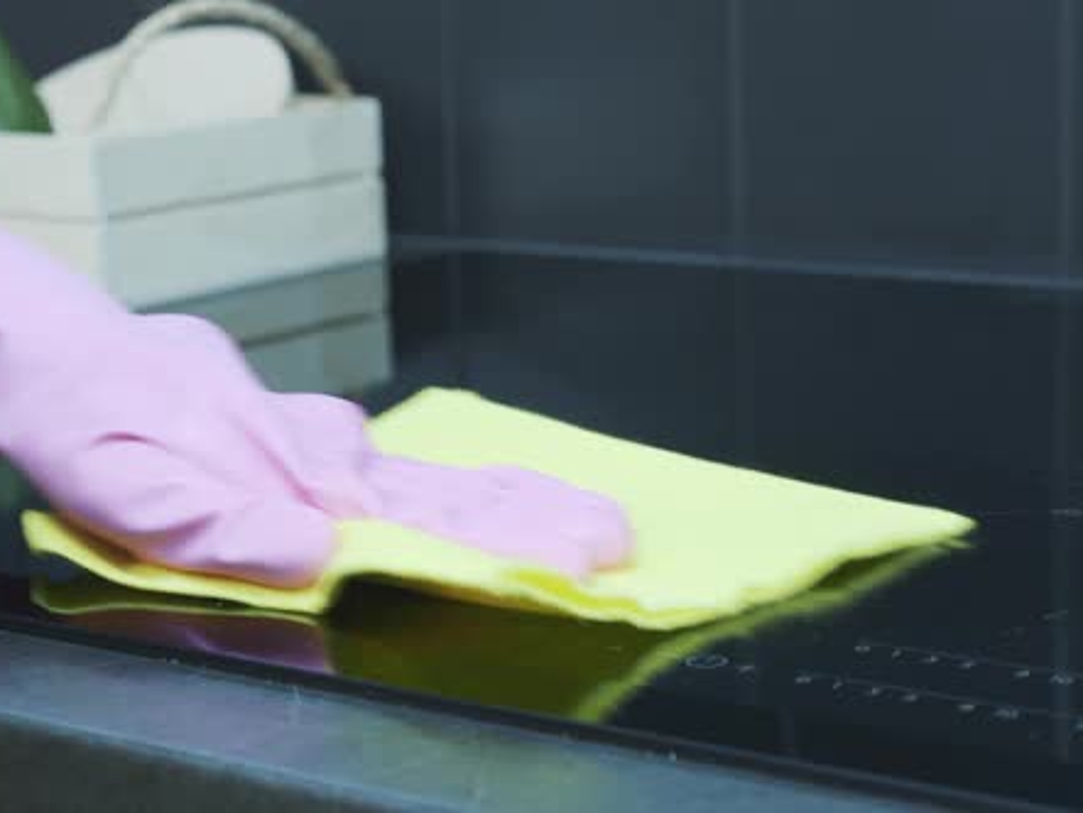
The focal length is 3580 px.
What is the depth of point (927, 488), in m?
1.354
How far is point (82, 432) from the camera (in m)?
1.214
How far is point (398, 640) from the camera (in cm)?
117.2
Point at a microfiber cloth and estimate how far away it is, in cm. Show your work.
Location: (657, 493)
Edge pixels: (25, 530), (966, 522)
Size in the image = √((966 − 25)² + (530 − 522)²) = 941 px
Physical size ≈ 33.0 cm
Depth = focal length × physical size / size in the image = 3580 × 33.0 / 941 = 125.5 cm
